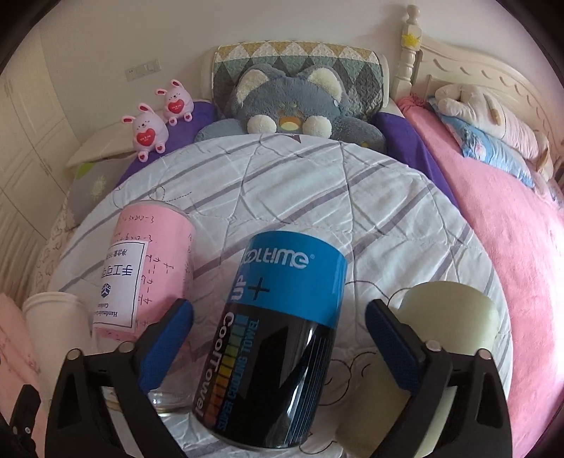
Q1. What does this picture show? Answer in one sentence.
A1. A gripper's two fingers reach toward several cans and cups on a round, cloth-covered table in a bedroom.

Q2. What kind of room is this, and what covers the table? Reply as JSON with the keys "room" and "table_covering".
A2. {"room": "bedroom", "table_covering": "white cloth with grey lines"}

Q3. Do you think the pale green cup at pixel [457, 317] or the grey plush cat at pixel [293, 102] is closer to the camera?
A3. the pale green cup

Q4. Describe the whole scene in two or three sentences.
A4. A black and blue can lies on a pale, lined cloth between the fingers of a gripper, with a pink can and pale cups or cans nearby. Behind the table, a grey plush toy rests against a patterned cushion, and two small pink toys with red hearts sit to the left. On the right is a bed with pink bedding, a carved pale headboard and another soft toy.

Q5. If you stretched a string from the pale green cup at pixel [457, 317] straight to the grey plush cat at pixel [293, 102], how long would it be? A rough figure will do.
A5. about 703 mm

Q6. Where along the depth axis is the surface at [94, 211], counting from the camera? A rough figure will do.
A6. about 213 mm

